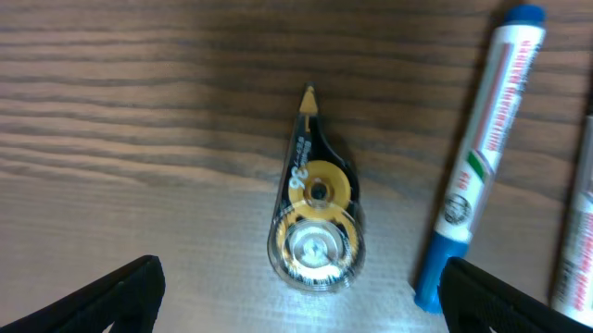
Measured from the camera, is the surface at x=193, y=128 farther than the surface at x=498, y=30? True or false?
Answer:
true
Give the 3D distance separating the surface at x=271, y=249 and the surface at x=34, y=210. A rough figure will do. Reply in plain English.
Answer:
From the surface at x=271, y=249 to the surface at x=34, y=210 it is 15 cm.
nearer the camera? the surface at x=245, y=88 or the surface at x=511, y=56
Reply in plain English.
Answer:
Depth-wise, of the surface at x=245, y=88 and the surface at x=511, y=56, the nearer is the surface at x=511, y=56.
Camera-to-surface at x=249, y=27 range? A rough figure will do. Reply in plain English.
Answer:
Relative to the camera, the surface at x=249, y=27 sits at a depth of 14 cm.
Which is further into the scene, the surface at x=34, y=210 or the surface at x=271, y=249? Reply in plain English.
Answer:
Measured from the camera, the farther of the surface at x=34, y=210 and the surface at x=271, y=249 is the surface at x=34, y=210.
